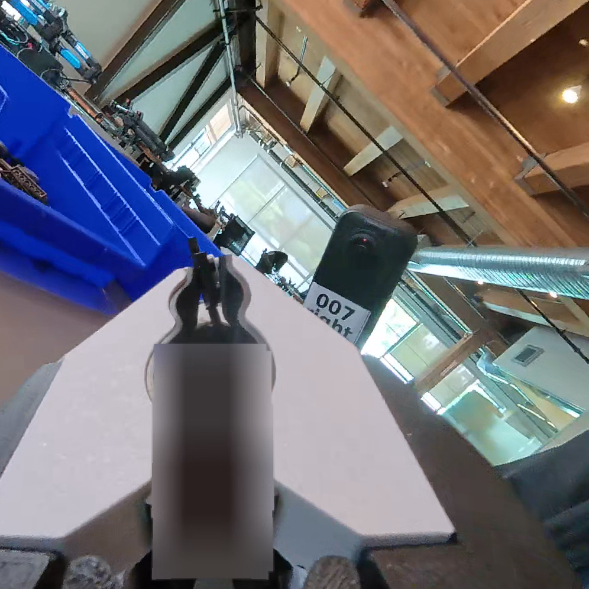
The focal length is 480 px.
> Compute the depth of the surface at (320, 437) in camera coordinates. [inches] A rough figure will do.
Roughly 3 inches.
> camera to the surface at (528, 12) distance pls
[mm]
Roughly 3447 millimetres.
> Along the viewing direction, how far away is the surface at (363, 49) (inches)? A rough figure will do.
192 inches, roughly.
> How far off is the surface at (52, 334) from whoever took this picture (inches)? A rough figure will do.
Estimated at 13 inches.
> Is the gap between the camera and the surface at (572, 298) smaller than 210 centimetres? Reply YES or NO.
NO
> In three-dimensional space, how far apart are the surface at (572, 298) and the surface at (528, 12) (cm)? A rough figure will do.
Best guess: 266 centimetres.
